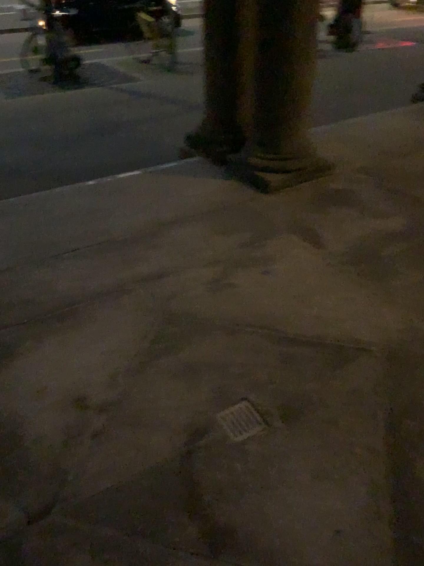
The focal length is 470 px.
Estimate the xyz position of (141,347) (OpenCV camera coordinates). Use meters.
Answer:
(-0.30, 0.31, 2.04)

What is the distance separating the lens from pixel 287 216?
9.79 feet

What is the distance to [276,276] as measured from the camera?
8.02 feet

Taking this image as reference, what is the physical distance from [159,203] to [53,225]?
71 centimetres

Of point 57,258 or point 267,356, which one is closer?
point 267,356

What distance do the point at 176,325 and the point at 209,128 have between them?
7.35 feet

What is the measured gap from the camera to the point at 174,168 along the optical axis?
3.78m

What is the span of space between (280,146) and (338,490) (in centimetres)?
238

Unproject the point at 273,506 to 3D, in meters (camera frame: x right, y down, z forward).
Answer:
(0.19, 0.71, 1.44)

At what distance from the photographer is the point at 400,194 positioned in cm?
320

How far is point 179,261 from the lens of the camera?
2.59 m

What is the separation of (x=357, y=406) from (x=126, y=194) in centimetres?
225

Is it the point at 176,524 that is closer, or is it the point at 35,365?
the point at 176,524

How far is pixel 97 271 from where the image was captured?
8.27 feet

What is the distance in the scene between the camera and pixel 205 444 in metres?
1.63

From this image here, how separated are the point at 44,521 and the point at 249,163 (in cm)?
260

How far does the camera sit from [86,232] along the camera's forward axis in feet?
9.50

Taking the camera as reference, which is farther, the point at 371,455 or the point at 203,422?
the point at 203,422

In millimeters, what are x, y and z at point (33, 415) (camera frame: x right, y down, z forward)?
(-663, 516, 1742)

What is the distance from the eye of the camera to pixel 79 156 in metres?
4.45

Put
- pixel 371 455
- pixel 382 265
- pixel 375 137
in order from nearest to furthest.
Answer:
pixel 371 455, pixel 382 265, pixel 375 137

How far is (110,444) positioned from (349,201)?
89.0 inches

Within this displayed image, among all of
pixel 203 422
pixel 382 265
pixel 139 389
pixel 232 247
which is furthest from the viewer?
pixel 232 247
